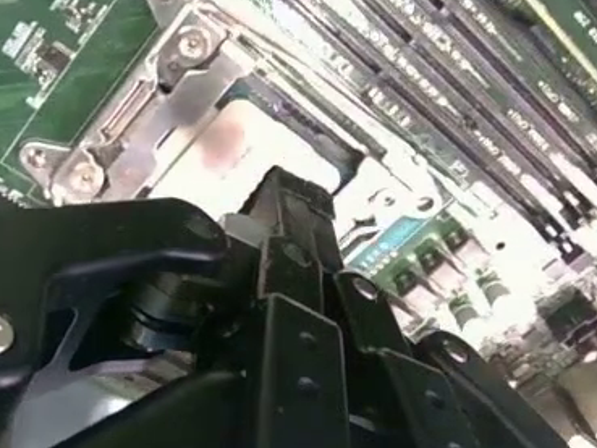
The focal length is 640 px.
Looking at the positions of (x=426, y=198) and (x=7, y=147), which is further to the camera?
(x=426, y=198)

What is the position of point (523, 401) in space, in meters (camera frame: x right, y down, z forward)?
(0.040, 0.032, 0.117)

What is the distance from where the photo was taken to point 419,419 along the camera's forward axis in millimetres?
90

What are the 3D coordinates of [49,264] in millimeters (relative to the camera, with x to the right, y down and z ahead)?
(-34, 6, 86)

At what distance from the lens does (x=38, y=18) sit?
150mm

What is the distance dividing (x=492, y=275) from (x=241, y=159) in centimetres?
9.6

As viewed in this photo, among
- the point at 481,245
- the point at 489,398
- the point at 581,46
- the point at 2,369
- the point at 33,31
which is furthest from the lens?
the point at 481,245

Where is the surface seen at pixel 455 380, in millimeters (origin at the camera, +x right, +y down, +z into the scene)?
(28, 28, 115)

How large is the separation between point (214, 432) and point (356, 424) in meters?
0.027

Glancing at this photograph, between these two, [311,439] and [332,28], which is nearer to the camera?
[311,439]

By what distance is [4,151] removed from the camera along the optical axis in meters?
0.166

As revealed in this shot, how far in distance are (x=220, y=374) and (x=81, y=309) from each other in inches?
0.95

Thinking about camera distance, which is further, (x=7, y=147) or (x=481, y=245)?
(x=481, y=245)

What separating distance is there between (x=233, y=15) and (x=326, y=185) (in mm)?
51

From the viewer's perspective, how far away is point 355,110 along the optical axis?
0.173 meters

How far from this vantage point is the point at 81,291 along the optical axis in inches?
3.62

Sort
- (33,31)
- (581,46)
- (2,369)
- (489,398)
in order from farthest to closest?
(581,46) > (33,31) > (489,398) > (2,369)

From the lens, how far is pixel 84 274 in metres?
0.090

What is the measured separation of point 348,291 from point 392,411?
34mm

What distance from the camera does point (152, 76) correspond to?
0.156 metres

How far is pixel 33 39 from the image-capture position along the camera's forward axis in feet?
0.500

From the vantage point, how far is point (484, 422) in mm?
110

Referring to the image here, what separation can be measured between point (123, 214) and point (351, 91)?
84mm
